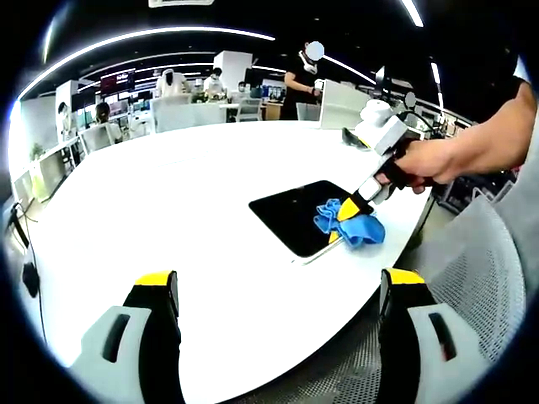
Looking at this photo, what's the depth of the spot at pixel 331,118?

It's 1164 mm away.

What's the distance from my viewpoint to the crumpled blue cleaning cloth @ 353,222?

That's 262 mm.

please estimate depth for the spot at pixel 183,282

Around 194 mm.

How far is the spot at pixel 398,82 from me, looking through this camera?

The camera is 3199 mm from the spot at pixel 398,82.

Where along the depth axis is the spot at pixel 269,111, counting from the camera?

The camera is 3463 mm from the spot at pixel 269,111.

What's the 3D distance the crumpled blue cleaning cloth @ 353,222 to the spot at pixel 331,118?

Approximately 1147 mm.

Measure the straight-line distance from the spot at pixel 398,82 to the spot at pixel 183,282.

Straight line: 5736 mm.

